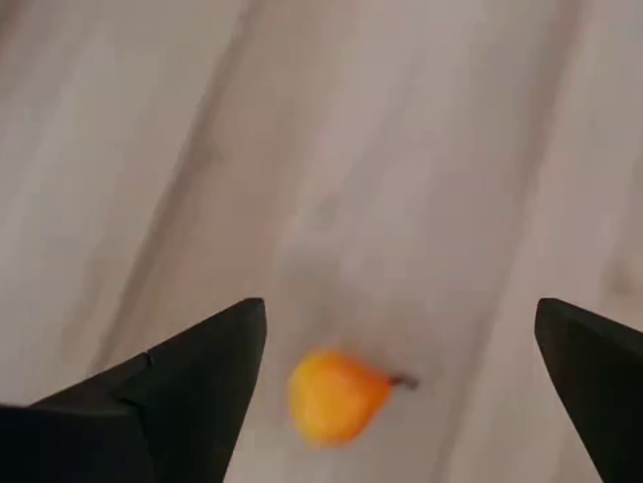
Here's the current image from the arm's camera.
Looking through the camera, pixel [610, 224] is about 18.2cm away.
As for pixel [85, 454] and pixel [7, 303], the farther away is pixel [7, 303].
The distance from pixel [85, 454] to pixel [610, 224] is 20.6cm.
